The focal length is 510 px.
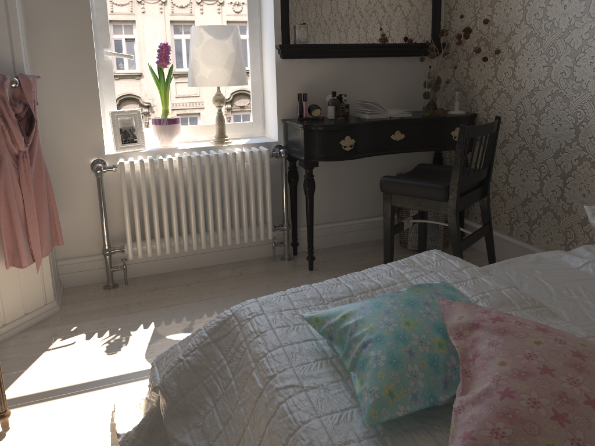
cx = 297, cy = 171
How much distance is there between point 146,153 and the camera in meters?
2.75

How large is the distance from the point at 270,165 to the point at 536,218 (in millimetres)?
1469

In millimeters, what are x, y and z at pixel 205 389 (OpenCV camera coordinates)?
(-225, 538, 1261)

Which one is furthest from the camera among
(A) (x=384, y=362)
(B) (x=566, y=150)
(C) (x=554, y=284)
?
(B) (x=566, y=150)

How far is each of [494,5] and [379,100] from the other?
2.72ft

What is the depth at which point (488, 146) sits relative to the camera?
2.43 metres

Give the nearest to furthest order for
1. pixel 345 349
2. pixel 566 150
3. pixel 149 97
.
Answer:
pixel 345 349 → pixel 566 150 → pixel 149 97

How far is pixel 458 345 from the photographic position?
0.90m

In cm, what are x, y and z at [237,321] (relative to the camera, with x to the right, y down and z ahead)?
(-15, 39, 133)

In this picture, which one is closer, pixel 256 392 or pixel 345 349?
pixel 345 349

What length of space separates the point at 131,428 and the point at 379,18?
2.49 metres

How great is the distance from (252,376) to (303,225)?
203 centimetres

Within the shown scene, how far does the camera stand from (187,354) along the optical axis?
132cm

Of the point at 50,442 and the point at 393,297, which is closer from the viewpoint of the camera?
the point at 393,297

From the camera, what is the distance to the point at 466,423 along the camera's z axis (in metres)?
0.75

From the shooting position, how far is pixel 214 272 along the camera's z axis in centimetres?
288

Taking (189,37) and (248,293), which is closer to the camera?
(248,293)

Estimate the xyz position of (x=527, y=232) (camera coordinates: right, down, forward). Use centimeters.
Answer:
(123, 32, 274)

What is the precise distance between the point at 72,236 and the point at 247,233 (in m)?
0.92

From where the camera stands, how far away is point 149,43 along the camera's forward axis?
2892mm

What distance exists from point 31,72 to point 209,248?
1295mm

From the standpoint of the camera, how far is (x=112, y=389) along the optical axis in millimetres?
1838

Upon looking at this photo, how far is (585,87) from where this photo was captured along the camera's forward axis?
2.33 meters
